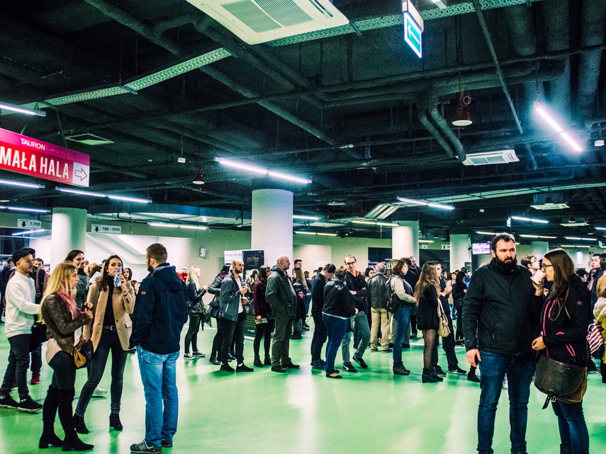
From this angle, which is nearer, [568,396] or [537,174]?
[568,396]

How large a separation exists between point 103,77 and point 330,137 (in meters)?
4.12

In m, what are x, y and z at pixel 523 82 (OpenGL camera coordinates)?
(2.86, 1.88, -6.30)

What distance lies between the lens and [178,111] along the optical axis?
760 centimetres

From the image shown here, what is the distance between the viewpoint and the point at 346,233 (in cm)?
2663

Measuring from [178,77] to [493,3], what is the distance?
511 centimetres

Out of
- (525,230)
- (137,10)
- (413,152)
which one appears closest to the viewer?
(137,10)

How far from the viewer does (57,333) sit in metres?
3.78

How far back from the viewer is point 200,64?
571cm

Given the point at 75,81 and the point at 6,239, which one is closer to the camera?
the point at 75,81

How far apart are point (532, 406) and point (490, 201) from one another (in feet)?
45.3

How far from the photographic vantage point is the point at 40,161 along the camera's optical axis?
746 centimetres

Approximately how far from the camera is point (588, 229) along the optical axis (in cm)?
2391

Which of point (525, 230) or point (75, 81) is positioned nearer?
point (75, 81)

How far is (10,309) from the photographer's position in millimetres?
4724

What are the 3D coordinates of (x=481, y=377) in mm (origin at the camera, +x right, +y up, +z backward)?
(1252, -1053, -3409)

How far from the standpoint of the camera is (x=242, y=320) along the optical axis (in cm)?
720

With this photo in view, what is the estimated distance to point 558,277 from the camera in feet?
10.6

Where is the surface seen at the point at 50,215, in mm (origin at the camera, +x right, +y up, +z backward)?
(-9737, 438, -19238)

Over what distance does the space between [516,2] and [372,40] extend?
92.2 inches

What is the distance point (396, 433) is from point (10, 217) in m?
18.5

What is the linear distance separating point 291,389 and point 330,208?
1426 centimetres

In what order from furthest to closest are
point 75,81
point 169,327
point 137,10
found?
point 75,81
point 137,10
point 169,327
